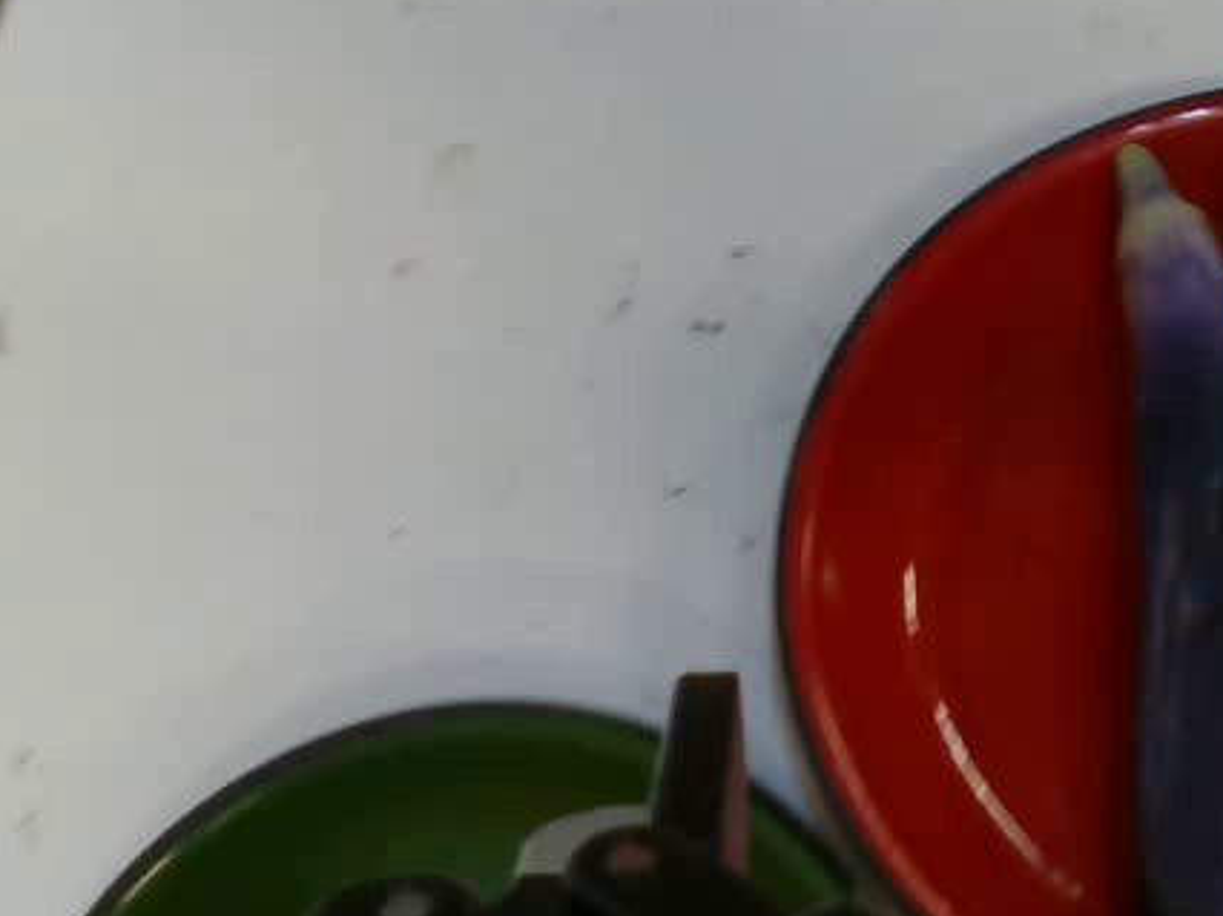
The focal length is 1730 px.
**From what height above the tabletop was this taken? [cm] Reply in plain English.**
The camera is at 40.8 centimeters.

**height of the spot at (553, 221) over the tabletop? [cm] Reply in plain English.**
It's 0.0 centimeters up.

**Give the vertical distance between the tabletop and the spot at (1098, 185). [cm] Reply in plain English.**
It's 3.1 centimeters up.

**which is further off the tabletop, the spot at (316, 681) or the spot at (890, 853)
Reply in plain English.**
It's the spot at (890, 853).

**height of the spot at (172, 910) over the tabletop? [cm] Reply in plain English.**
It's 2.3 centimeters up.

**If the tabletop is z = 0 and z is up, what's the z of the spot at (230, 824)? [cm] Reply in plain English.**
It's 2.9 centimeters up.

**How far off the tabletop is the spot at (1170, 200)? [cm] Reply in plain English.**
It's 3.7 centimeters up.

